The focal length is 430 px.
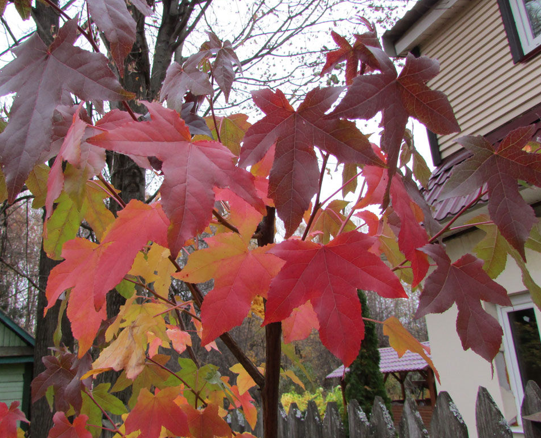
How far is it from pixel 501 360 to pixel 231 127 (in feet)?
17.6

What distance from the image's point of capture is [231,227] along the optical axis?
759mm

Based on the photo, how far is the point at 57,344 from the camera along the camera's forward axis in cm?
119

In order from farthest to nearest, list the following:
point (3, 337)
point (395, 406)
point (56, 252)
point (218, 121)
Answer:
1. point (395, 406)
2. point (3, 337)
3. point (218, 121)
4. point (56, 252)

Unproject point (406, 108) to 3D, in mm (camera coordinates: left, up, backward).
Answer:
(-203, 166, -646)

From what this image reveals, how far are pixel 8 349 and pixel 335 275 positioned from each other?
38.8 feet

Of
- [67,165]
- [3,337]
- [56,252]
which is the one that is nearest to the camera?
[67,165]

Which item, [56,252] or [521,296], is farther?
[521,296]

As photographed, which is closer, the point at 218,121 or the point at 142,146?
the point at 142,146

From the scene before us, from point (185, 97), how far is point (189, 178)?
0.50 meters

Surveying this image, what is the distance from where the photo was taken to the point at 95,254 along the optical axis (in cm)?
79

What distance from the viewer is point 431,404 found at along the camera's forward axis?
1535 centimetres

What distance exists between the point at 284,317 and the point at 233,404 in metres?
0.94

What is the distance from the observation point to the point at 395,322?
1048mm

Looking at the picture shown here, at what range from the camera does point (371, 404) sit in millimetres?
9485

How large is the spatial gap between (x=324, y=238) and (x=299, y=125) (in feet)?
1.66

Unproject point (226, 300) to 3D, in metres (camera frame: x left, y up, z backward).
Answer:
(0.07, -0.13, -0.66)

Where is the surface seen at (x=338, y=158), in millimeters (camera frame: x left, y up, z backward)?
(-96, 86, -608)

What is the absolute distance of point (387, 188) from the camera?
592mm

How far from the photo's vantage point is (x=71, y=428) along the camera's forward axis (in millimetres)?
1055

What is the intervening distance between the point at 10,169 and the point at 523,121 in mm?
5950

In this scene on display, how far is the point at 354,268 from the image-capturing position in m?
0.64
